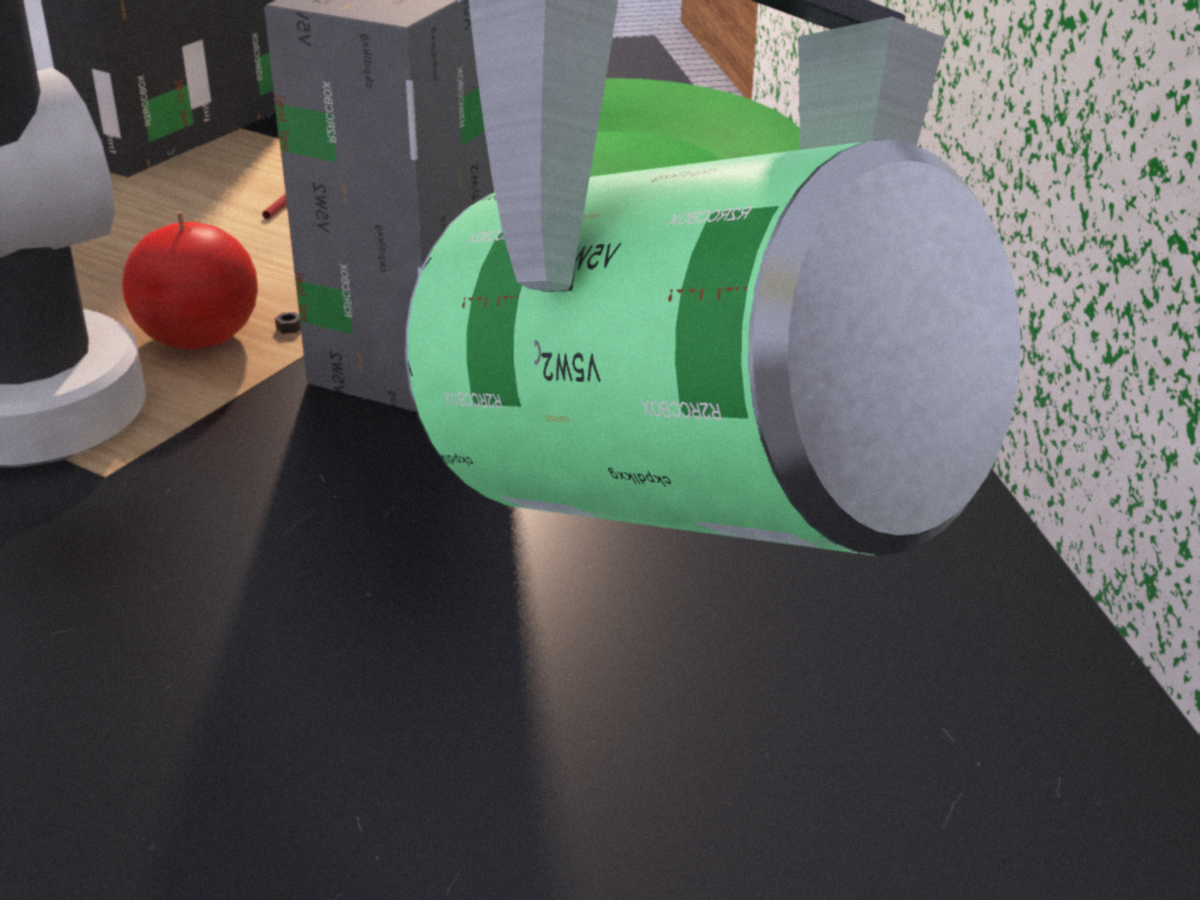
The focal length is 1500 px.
Input: What's the distance to point (697, 78) from the camera position (cm)?
Output: ~316 cm
Input: In this picture, how far from the camera is the box seen at (371, 170) (cm)?
Output: ~70 cm
Input: Ranking the nut seen at (288, 322) and point (983, 412) by distance from the camera, which comes out farther?
Output: the nut seen at (288, 322)
Input: What's the distance to point (1008, 654) from the camera position (cm)?
Output: ~61 cm
Input: What depth does the camera see the can seen at (733, 351) at (cm)?
Output: ~25 cm
Input: Could you estimate how far point (278, 317) is from the camera (cm)?
Output: ~83 cm
